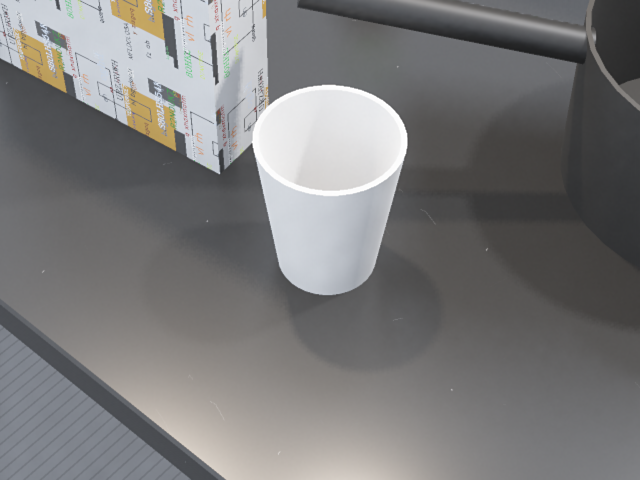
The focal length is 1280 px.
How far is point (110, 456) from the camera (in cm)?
153.5
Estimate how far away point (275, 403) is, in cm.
70.8
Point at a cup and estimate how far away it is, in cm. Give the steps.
Pixel: (328, 158)
Opposite edges: (291, 282), (344, 87)
Span in pixels = √((344 − 291)² + (282 − 87)²) = 202 px
Physical span ≈ 12.1 cm
Depth = focal length × physical span ÷ span in pixels = 1280 × 12.1 ÷ 202 = 76.7 cm
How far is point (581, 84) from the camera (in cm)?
75.5
